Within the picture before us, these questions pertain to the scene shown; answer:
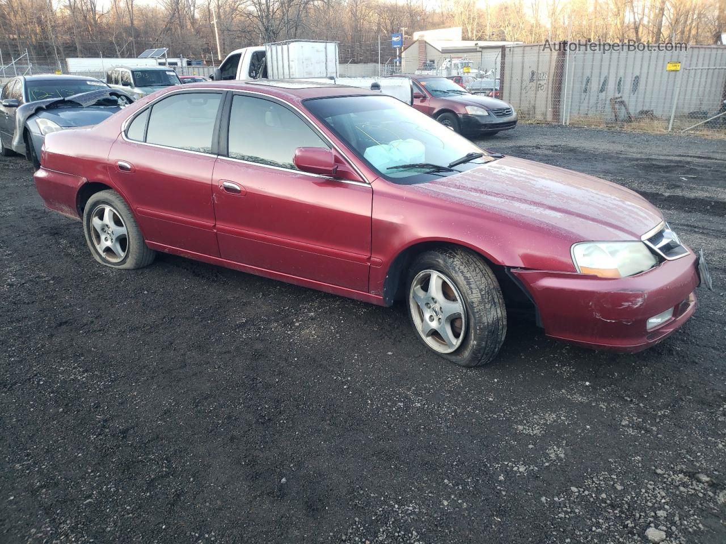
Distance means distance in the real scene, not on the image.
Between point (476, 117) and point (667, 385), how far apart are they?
1105 centimetres

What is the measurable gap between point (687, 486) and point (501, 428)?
809mm

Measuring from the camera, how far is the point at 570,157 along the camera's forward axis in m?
10.7

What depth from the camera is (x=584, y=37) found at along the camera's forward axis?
34.5 metres

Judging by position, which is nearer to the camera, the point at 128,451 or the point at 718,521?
the point at 718,521

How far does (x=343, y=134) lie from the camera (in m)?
3.65

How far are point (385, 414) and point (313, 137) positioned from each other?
1872mm

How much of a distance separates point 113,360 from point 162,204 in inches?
54.4

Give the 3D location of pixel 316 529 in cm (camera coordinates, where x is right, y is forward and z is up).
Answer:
(-18, 216, -101)

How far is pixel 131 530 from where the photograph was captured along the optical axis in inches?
85.0

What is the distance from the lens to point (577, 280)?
112 inches

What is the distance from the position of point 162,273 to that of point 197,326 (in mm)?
1156

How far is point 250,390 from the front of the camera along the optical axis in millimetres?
3092

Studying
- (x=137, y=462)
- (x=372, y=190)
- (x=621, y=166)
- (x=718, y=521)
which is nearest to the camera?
(x=718, y=521)

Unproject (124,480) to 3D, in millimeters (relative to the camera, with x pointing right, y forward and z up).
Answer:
(-1052, 2420, -920)

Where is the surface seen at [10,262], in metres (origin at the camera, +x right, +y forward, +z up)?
(-3.32, 5.16, 0.09)

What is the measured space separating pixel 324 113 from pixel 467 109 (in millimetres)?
10266

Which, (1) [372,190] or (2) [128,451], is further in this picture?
(1) [372,190]

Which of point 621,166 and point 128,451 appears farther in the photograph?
point 621,166

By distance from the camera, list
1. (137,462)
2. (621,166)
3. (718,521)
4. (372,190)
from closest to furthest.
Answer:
(718,521)
(137,462)
(372,190)
(621,166)

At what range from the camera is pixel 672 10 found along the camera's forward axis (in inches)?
1103

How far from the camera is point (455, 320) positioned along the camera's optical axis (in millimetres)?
3299

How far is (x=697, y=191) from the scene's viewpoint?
7605mm
